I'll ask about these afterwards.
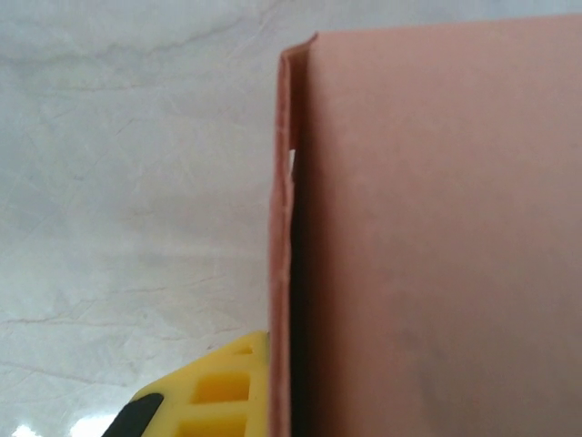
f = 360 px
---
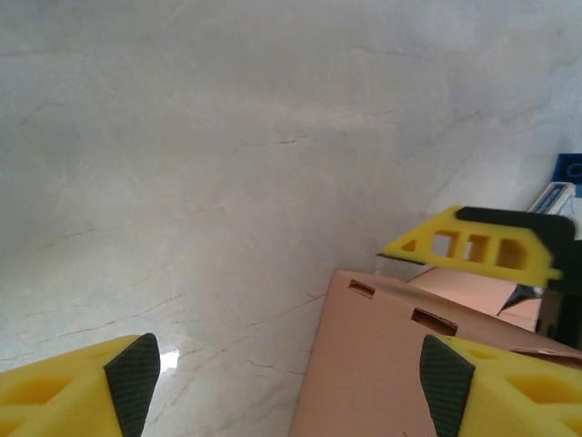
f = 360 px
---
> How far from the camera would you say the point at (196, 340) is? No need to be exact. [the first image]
0.17 m
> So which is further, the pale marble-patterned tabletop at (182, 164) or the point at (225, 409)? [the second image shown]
the point at (225, 409)
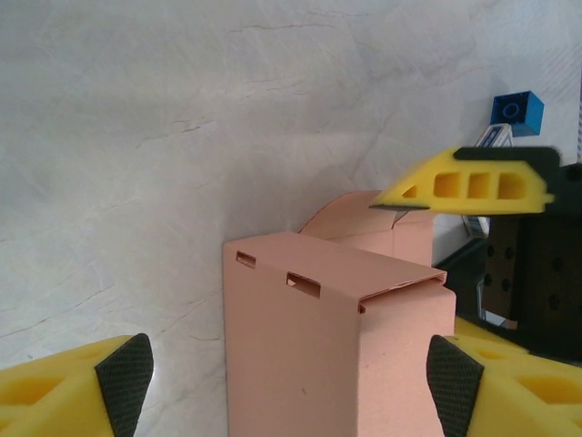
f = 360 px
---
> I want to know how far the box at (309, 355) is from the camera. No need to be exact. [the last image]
0.12 m
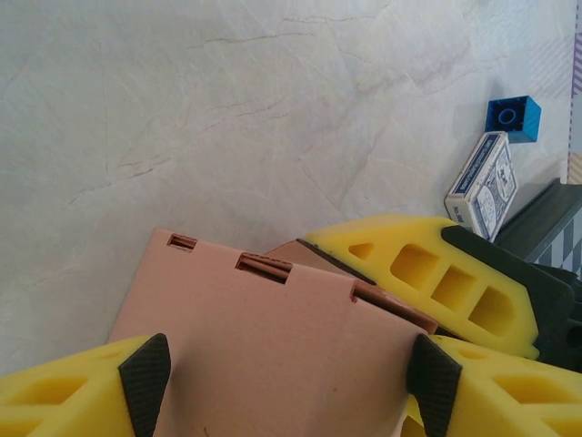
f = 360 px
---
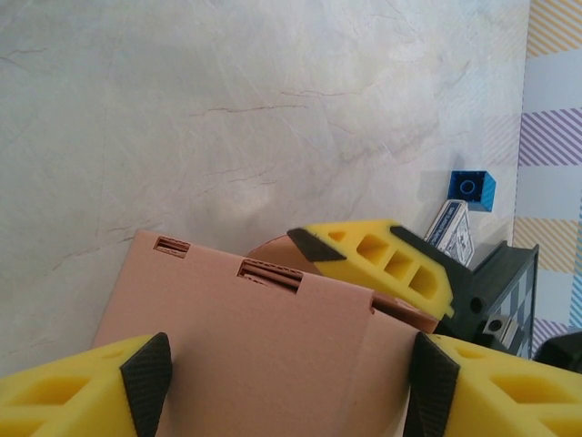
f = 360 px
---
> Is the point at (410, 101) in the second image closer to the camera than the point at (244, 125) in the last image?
no
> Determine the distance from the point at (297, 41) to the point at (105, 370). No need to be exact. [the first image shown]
0.18 m
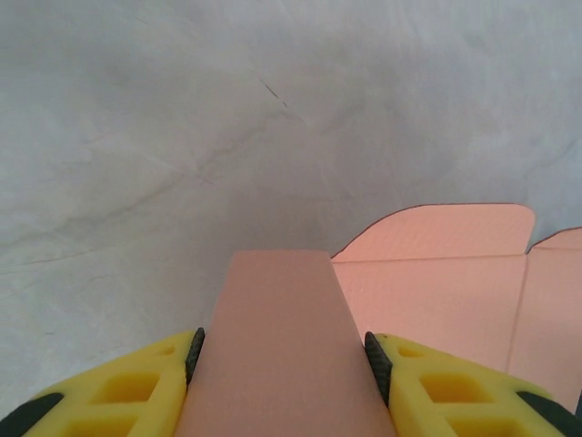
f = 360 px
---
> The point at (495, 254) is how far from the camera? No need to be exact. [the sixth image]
0.17 m
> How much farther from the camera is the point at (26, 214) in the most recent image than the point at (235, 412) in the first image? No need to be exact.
0.11 m
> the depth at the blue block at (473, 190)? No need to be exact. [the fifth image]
0.34 m
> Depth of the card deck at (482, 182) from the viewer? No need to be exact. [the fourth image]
0.29 m
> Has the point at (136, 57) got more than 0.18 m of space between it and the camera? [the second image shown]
no
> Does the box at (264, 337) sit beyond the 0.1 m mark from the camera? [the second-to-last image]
no
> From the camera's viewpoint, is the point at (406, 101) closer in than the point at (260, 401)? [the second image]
no
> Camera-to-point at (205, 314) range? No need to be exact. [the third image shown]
0.18 m
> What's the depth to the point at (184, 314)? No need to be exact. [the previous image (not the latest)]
0.10 m
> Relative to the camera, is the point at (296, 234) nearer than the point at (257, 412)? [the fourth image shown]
no
